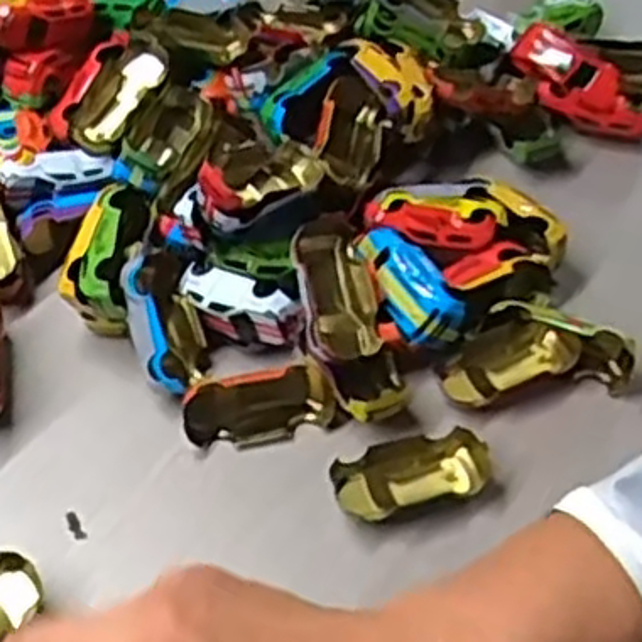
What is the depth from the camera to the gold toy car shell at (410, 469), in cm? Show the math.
Edge pixels: (333, 494), (489, 453)
Physical size across the view ≈ 6.7 cm
Size in pixels = sqrt((489 - 333)^2 + (494 - 453)^2) = 161 px
Focal length ≈ 1040 px
Depth = focal length * physical size / size in pixels = 1040 * 6.7 / 161 = 43.3 cm
